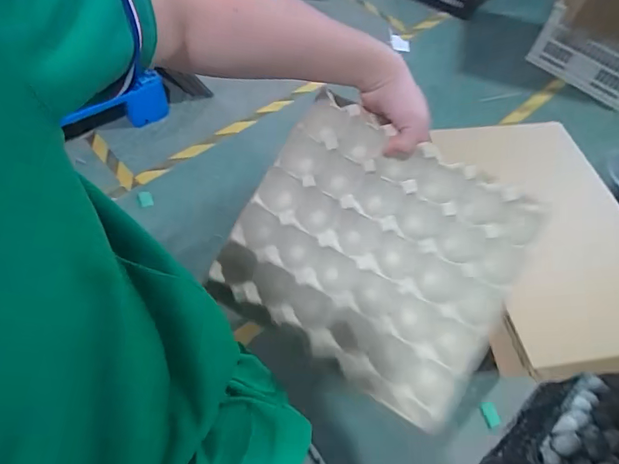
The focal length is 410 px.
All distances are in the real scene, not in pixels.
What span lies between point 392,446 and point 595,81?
5.081ft

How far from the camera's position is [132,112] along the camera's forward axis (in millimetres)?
1394

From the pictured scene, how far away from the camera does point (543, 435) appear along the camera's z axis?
817 mm

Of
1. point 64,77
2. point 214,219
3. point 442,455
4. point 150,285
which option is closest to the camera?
point 64,77

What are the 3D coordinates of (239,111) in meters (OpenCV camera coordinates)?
(-0.259, -0.443, 1.515)

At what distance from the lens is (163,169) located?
1399 millimetres

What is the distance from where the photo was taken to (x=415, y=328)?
47.6cm

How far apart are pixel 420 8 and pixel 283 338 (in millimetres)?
1731

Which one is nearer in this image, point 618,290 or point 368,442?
point 618,290

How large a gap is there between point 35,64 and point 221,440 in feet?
1.005

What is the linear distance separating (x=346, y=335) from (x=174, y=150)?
1.146 m

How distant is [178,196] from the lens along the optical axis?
54.89 inches

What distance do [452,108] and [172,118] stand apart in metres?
1.042

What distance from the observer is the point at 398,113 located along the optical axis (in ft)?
1.559

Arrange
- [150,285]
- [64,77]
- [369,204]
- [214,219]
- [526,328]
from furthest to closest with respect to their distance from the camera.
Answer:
[214,219] → [526,328] → [369,204] → [150,285] → [64,77]

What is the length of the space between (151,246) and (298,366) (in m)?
0.775

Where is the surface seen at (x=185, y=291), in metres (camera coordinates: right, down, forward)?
(-0.104, 0.050, 0.346)

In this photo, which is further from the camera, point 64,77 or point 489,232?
point 489,232

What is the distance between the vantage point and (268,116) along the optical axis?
4.899ft

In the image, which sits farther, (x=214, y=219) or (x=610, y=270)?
(x=214, y=219)

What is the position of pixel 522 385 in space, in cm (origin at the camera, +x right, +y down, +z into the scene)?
(52.4, 37.7, 101.3)

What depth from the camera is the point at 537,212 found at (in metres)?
0.461

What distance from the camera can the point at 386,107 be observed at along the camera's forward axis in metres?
0.481
